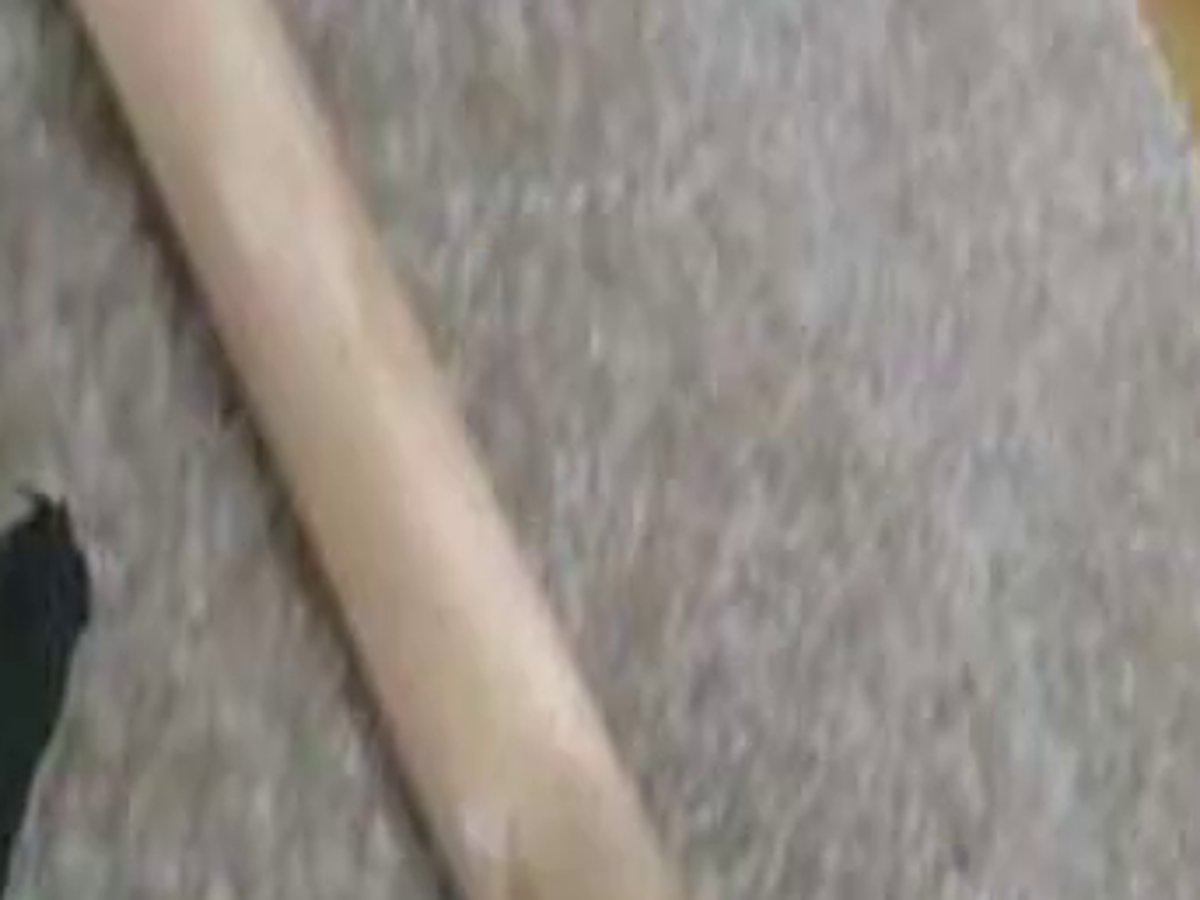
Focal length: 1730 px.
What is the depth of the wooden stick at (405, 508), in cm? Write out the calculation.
Real size ≈ 1.6 cm
Opposite edges: (317, 550), (482, 473)
Size in pixels = √((482 − 317)² + (550 − 473)²) = 182 px
Distance from the camera = focal length × real size / size in pixels = 1730 × 1.6 / 182 = 15.2 cm
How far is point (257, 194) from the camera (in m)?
0.15
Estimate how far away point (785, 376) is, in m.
0.23
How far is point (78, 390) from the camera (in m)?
0.15
